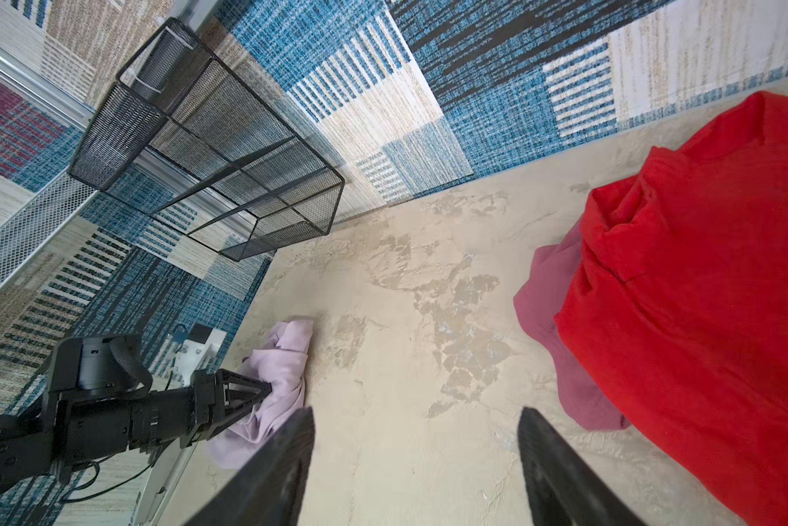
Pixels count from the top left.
Prompt: Could you estimate how far the red cloth at [728, 227] is from the fingertips of the gripper? No need to be exact. Write numbers in words.
Response: Two hundred fifty-six millimetres

Prompt: how far ahead along the gripper direction is the maroon cloth at [545, 300]
No need to be exact. Write numbers in words.
Response: One hundred sixty-nine millimetres

Prompt: In the left-right direction, how far is the maroon cloth at [545, 300] from the fingers? No need to be exact. Write numbers in words.
Response: Right one hundred twenty-five millimetres

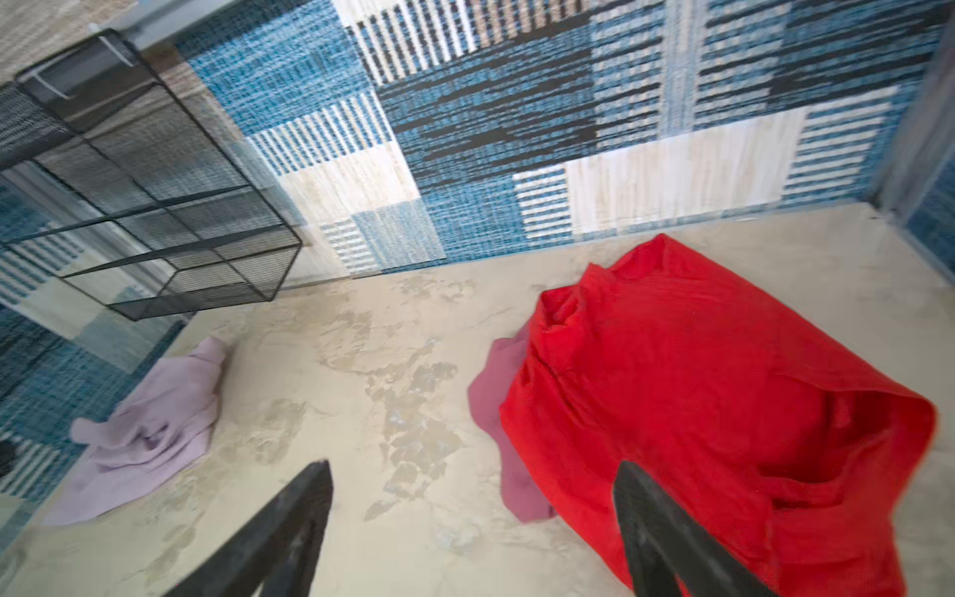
Prompt: Could you estimate how far the dusty maroon-pink cloth at [496, 387] is from the fingertips of the gripper? No need to be exact. Write numbers in words.
Response: Two hundred thirty-six millimetres

Prompt: how far ahead along the gripper direction is the bright red cloth at [698, 387]
No need to be exact. Write numbers in words.
Response: One hundred forty-one millimetres

Prompt: In the left-right direction, how far is the bright red cloth at [698, 387] from the fingers? No need to be exact. Write numbers in words.
Response: Right one hundred eighty millimetres

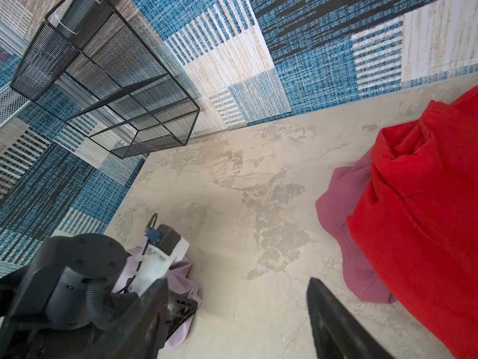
Prompt: Could you estimate how far the bright red cloth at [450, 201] is from the fingertips of the gripper? No need to be exact. Write numbers in words.
Response: Two hundred eighteen millimetres

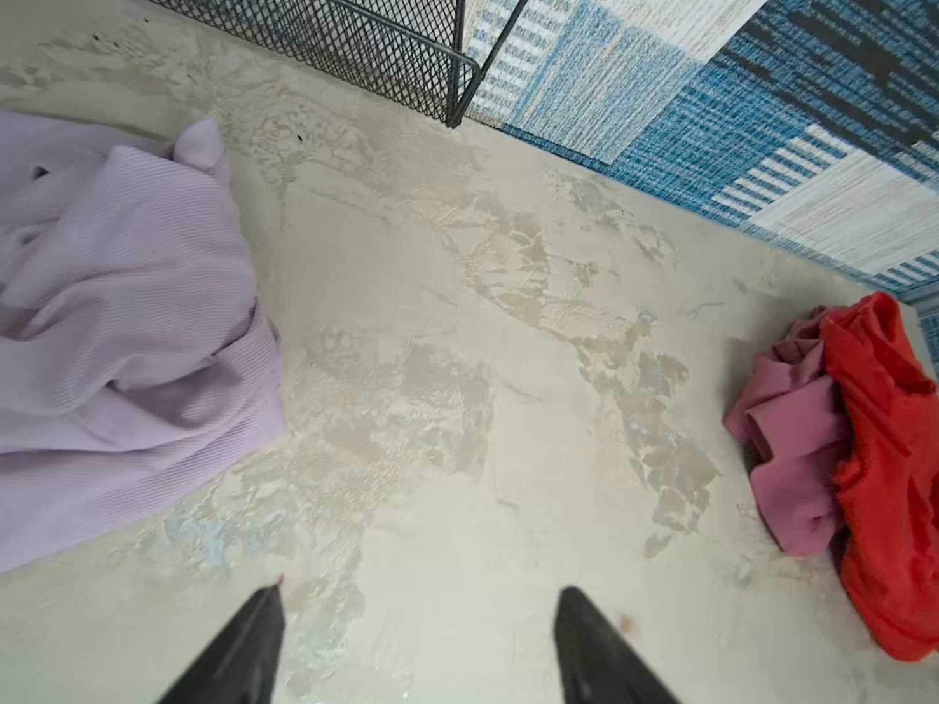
Prompt: Could you estimate how far the cloth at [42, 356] is from the fingertips of the gripper? No need to be exact. Write numbers in words.
Response: Two hundred one millimetres

